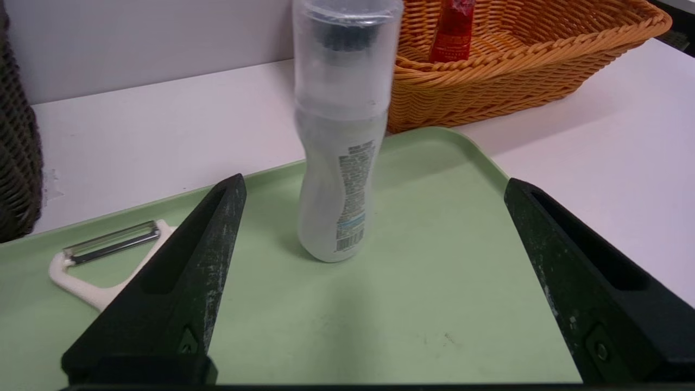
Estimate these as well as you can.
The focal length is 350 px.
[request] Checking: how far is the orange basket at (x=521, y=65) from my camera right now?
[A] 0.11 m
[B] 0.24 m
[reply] B
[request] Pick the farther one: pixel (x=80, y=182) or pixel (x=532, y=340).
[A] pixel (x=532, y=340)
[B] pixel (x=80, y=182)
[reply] B
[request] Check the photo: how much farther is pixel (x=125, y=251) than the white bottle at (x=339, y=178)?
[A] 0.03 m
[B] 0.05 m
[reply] B
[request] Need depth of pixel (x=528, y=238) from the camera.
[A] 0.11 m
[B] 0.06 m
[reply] A
